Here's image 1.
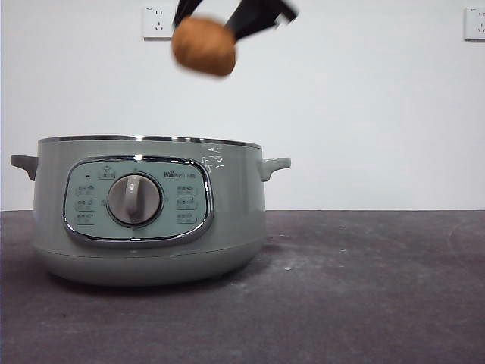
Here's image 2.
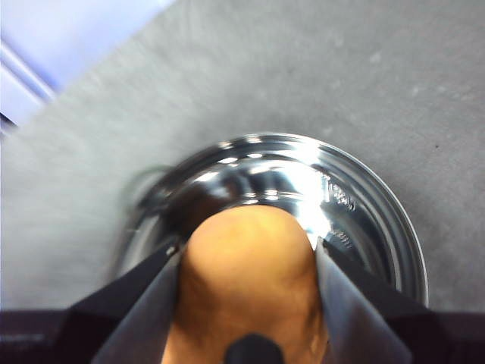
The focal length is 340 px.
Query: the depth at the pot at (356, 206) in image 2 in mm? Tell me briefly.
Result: 284 millimeters or so.
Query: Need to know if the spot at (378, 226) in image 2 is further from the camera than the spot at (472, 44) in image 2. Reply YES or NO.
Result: NO
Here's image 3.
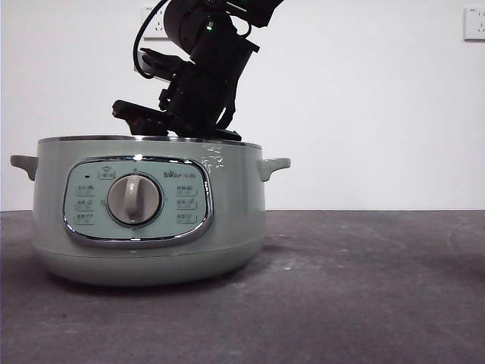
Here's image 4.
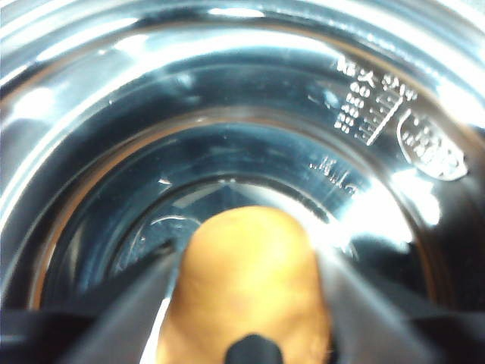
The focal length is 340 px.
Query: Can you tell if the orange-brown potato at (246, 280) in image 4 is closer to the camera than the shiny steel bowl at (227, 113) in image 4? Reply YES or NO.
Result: YES
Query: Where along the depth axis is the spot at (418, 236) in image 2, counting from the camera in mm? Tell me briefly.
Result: Roughly 368 millimeters.
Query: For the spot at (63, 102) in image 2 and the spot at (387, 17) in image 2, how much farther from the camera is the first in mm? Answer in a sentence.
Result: My estimate is 94 millimeters.
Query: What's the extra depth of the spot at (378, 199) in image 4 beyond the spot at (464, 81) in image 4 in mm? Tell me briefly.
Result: Close to 52 millimeters.
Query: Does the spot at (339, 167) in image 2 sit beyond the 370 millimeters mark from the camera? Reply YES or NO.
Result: NO
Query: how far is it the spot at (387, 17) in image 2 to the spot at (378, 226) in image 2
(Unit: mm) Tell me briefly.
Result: Straight line: 407 millimeters.
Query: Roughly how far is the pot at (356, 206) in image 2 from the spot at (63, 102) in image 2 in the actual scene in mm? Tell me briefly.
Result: Roughly 568 millimeters in a straight line.
